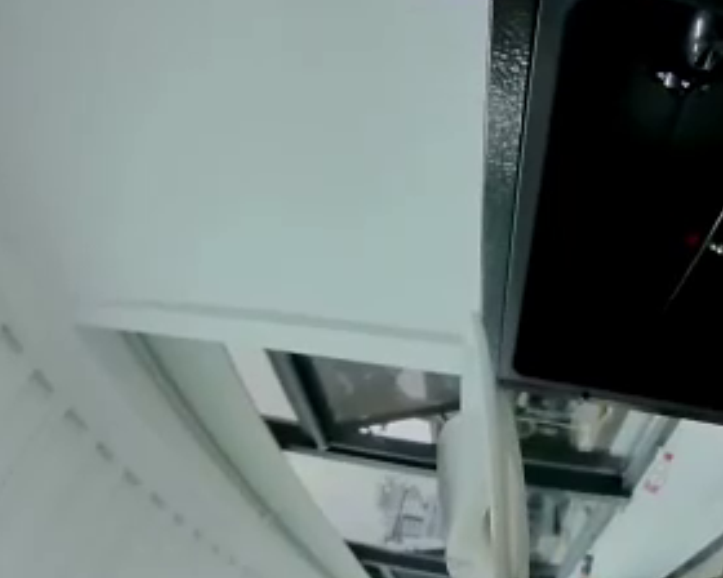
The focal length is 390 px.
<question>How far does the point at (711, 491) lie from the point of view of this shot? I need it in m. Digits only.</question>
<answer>0.812</answer>
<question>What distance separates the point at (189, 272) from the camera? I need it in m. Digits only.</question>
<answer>1.055</answer>
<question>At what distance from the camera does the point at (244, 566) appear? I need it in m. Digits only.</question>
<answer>2.758</answer>
